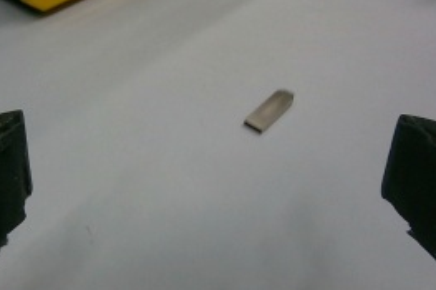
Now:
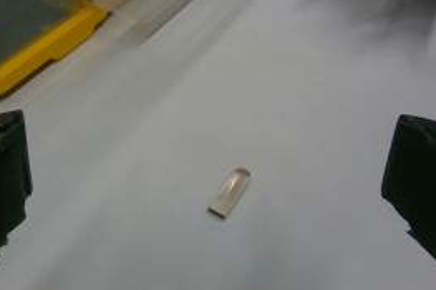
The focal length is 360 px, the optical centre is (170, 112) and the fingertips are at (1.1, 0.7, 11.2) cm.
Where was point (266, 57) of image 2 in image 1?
[321, 3]
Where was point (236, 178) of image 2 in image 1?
[277, 100]
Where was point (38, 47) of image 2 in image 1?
out of view
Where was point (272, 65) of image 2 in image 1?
[328, 10]
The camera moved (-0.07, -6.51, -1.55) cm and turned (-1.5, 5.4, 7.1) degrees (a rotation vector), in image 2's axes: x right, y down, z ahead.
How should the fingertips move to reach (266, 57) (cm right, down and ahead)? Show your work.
Same point in image 1: (321, 3)
Lens distortion: small
Without the rotation = (321, 3) rotated by (1.5, -5.4, -7.1) degrees = (269, -19)
Shift in y = -19 − 57 = -76 px
Pixels from centre = -19 − 112 = -131 px
Depth = (focal length × move down − pixels from centre × move ahead) ÷ shift = (360 × (-6.51) − (-131) × (-1.55)) ÷ (-76) = (-2343.6 − 203.05) ÷ (-76) = -2546.65 ÷ (-76) = 33.5 cm
Right of the camera = (x − centre x) × depth ÷ focal length = (266 − 170) × 33.5 ÷ 360 = 8.9 cm
Down from the camera = (y − centre y) × depth ÷ focal length = (57 − 112) × 33.5 ÷ 360 = -5.1 cm
From the fingertips = (right, down, depth) − fingertips = (8.9, -5.1, 33.5) − (1.1, 0.7, 11.2) = (7.8, -5.8, 22.3) cm
Would the fingertips close on that exact spot? no
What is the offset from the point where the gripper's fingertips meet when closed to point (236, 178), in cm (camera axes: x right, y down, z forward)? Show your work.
Same point in image 1: (277, 100)
Lens distortion: small
Without the rotation = (277, 100) rotated by (1.5, -5.4, -7.1) degrees = (238, 80)
Shift in y = 80 − 178 = -98 px
Pixels from centre = 80 − 112 = -32 px
Depth = (focal length × move down − pixels from centre × move ahead) ÷ shift = (360 × (-6.51) − (-32) × (-1.55)) ÷ (-98) = (-2343.6 − 49.6) ÷ (-98) = -2393.2 ÷ (-98) = 24.4 cm
Right of the camera = (x − centre x) × depth ÷ focal length = (236 − 170) × 24.4 ÷ 360 = 4.5 cm
Down from the camera = (y − centre y) × depth ÷ focal length = (178 − 112) × 24.4 ÷ 360 = 4.5 cm
From the fingertips = (right, down, depth) − fingertips = (4.5, 4.5, 24.4) − (1.1, 0.7, 11.2) = (3.4, 3.8, 13.2) cm
Would the fingertips close on that exact spot? no
